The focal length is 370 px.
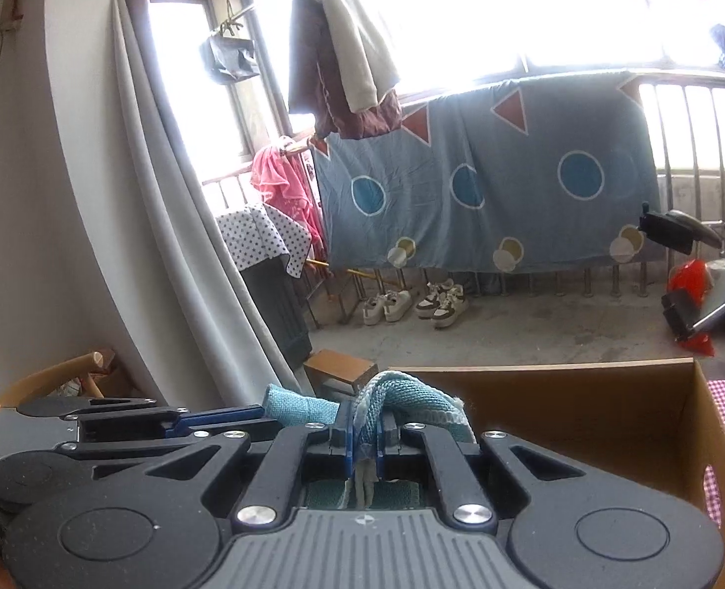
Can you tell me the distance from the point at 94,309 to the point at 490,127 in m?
1.656

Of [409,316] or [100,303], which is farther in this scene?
[409,316]

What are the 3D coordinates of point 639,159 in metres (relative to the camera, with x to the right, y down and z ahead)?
(1.082, -0.556, 1.086)

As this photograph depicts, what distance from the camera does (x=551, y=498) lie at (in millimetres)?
60

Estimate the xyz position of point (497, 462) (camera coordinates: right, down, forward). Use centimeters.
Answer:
(3.3, 4.0, 7.8)

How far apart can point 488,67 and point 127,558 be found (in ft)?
6.183

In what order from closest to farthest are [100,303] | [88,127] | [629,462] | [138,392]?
[629,462], [88,127], [100,303], [138,392]

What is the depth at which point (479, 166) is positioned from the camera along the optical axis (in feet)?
4.839

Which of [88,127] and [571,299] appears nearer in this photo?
[88,127]

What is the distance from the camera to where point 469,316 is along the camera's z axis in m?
1.638

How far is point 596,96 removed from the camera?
42.48 inches

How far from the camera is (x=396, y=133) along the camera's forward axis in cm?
159.9

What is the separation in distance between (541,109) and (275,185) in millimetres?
1380

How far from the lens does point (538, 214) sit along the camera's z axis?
1430 millimetres

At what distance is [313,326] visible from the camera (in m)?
1.992

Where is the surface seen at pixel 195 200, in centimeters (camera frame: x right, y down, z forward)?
(-52.6, -30.2, 106.3)

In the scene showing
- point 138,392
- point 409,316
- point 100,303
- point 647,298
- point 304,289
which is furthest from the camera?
point 304,289

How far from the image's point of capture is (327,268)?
2116 millimetres

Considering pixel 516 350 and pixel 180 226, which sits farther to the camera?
pixel 516 350

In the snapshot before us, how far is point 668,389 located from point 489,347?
1.121 meters

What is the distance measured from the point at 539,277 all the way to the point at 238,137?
6.280ft

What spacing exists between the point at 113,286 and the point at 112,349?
1.149ft

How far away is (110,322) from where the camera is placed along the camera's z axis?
0.990 meters
